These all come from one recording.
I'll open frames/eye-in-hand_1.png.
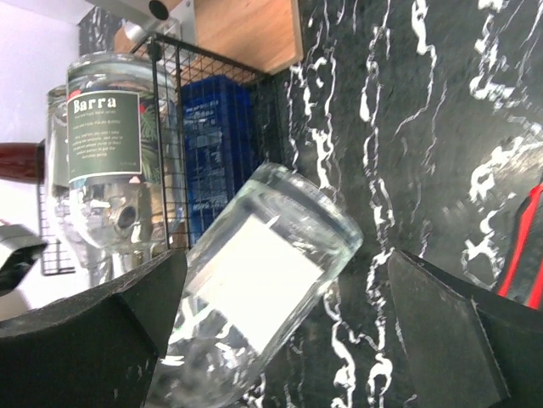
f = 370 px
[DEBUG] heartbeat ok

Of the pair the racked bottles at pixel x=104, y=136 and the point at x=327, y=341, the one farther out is the point at x=327, y=341.
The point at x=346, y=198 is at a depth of 35.6 cm.
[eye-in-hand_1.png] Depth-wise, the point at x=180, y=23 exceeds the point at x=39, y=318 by 46.0 cm.
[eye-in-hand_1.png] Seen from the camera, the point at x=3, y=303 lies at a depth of 24.5 cm.
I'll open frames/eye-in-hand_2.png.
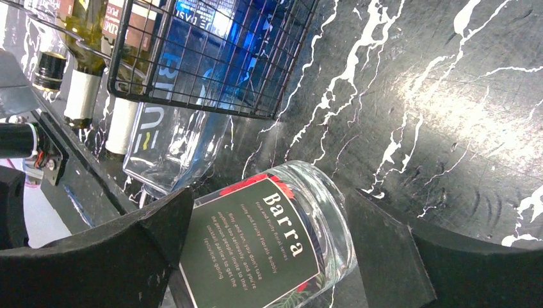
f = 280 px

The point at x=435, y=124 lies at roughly 19.2 cm from the camera.
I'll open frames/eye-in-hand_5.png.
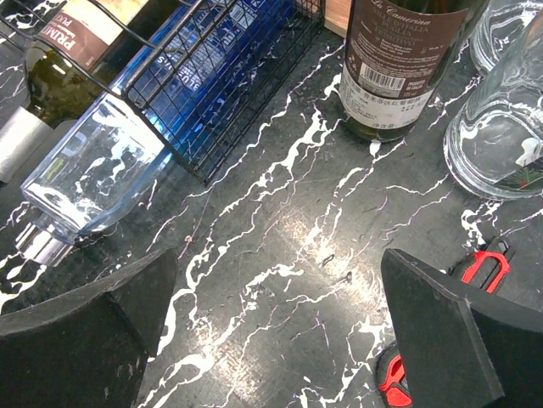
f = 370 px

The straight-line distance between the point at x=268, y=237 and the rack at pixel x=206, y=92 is 12.9 cm.
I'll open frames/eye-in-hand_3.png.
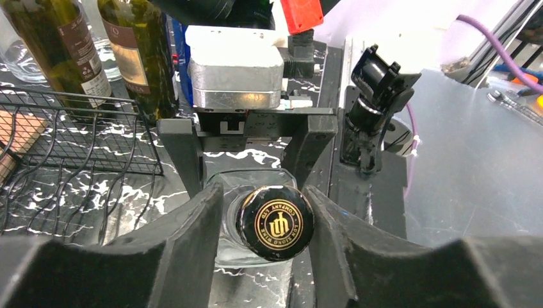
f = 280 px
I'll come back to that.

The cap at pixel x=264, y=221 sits 10.7 cm from the camera.
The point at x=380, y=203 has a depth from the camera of 42.4 cm.
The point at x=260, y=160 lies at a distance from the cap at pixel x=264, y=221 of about 33.5 cm.
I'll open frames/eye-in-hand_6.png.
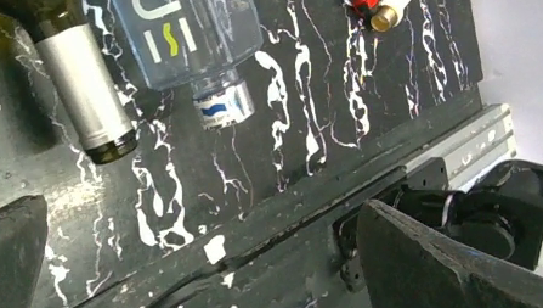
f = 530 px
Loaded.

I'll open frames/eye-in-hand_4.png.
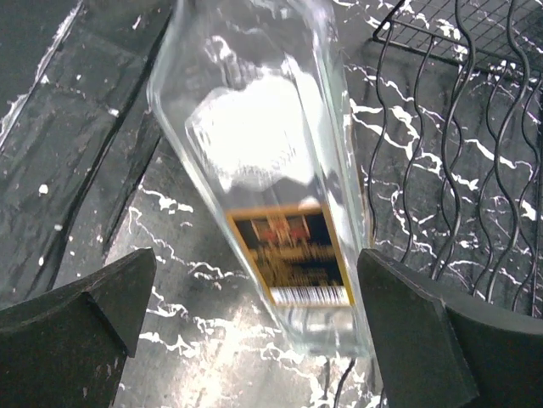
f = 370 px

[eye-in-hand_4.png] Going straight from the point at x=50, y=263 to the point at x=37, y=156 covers 7.9 cm.
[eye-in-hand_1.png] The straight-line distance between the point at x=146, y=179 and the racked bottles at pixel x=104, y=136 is 4.7 cm.
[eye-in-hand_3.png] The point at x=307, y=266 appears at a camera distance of 36.3 cm.
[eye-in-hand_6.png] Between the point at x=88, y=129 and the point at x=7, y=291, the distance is 14.6 cm.
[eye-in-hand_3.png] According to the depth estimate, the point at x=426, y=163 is 48.6 cm from the camera.
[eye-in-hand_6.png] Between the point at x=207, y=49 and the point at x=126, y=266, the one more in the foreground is the point at x=207, y=49.
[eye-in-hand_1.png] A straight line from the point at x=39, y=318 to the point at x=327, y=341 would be 33.1 cm long.
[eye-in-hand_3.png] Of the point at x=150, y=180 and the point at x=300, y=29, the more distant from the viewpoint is the point at x=150, y=180.
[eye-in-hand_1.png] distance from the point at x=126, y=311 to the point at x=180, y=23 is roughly 53.8 cm
